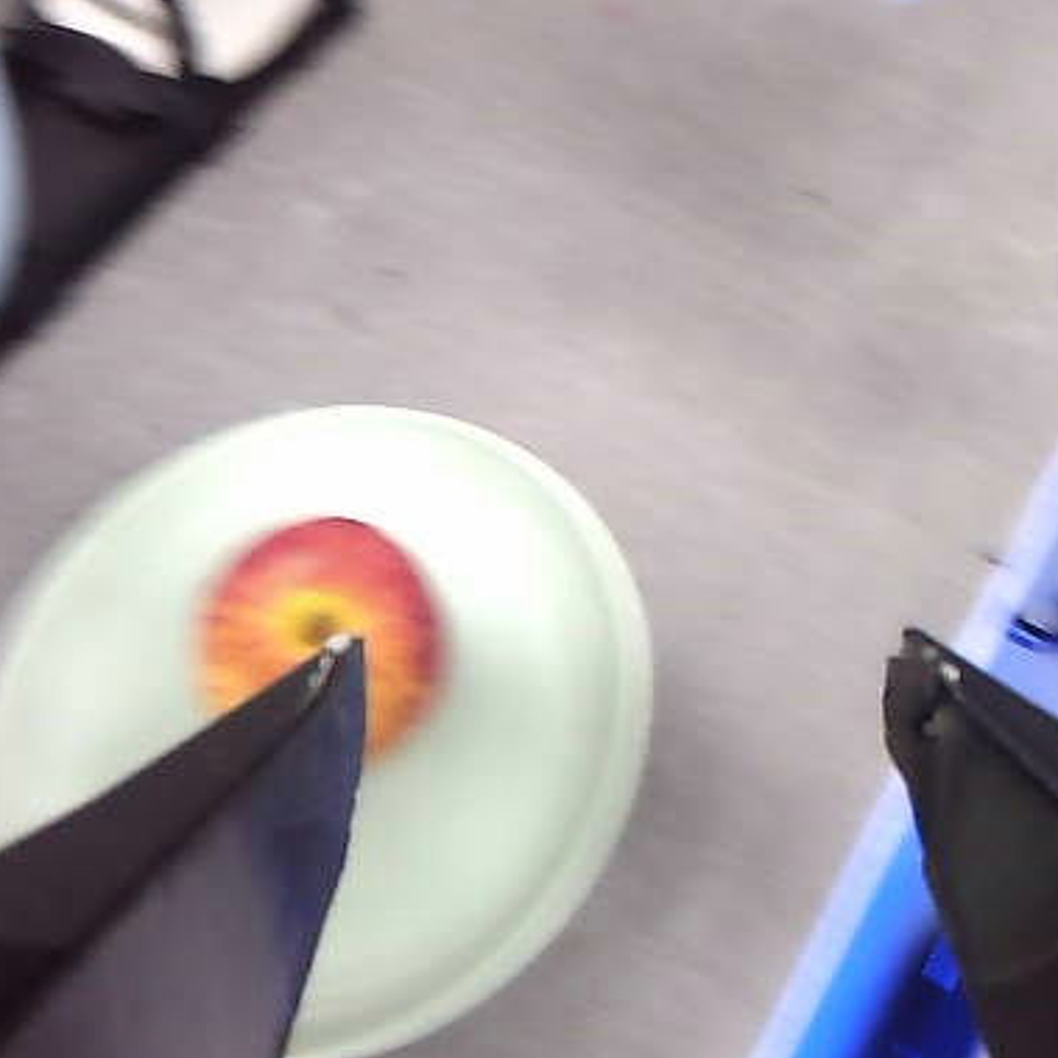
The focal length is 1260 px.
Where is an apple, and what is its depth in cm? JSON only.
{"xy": [319, 579], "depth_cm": 37.3}
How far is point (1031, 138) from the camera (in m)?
0.489
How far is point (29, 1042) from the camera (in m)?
0.072
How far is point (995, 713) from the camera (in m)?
0.109
